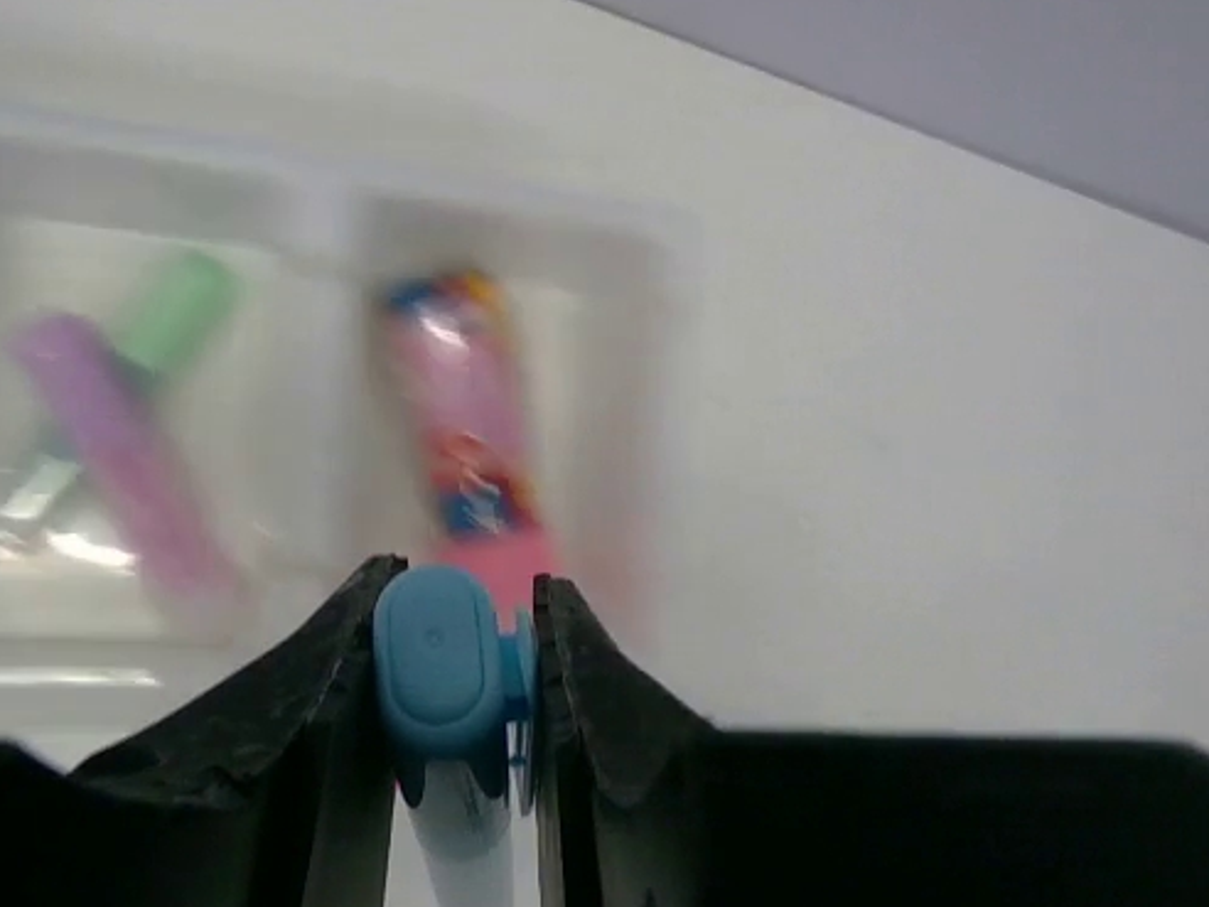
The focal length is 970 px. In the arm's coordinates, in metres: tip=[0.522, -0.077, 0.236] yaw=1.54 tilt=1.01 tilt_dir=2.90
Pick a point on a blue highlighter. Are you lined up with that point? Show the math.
Blue highlighter: at (441, 659)
Spot straight below the gripper: (309, 577)
Offset right in the image ~ -0.014 m, after correcting for the viewing angle (in raw pixels, the point is right of the landing spot)
Offset up in the image ~ -0.007 m
Image right, in the arm's axes = (cos(yaw), sin(yaw)) = (cos(1.54), sin(1.54)) = (0.031, 1.000)
Image up, in the arm's axes = (-sin(yaw), cos(yaw)) = (-1.000, 0.031)
Move = offset right * image right + offset up * image up = -0.014 * (0.031, 1.000) + (-0.007) * (-1.000, 0.031) = (0.007, -0.014) m
Target = tip + move = (0.522, -0.077) + (0.007, -0.014) = (0.529, -0.091) m
Length of the move = sqrt(0.007**2 + (-0.014)**2) = 0.016 m
Lined up (within 0.02 m)? 0.016 < 0.02, so yes
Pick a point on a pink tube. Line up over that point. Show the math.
Pink tube: at (465, 438)
Spot straight below the gripper: (309, 577)
Offset right in the image ~ 0.047 m
Offset up in the image ~ 0.047 m
Image right, in the arm's axes = (cos(yaw), sin(yaw)) = (cos(1.54), sin(1.54)) = (0.031, 1.000)
Image up, in the arm's axes = (-sin(yaw), cos(yaw)) = (-1.000, 0.031)
Move = offset right * image right + offset up * image up = 0.047 * (0.031, 1.000) + 0.047 * (-1.000, 0.031) = (-0.046, 0.048) m
Target = tip + move = (0.522, -0.077) + (-0.046, 0.048) = (0.476, -0.029) m
Length of the move = sqrt((-0.046)**2 + 0.048**2) = 0.066 m
Lined up to begin with (within 0.02 m)? 0.066 >= 0.02, so no
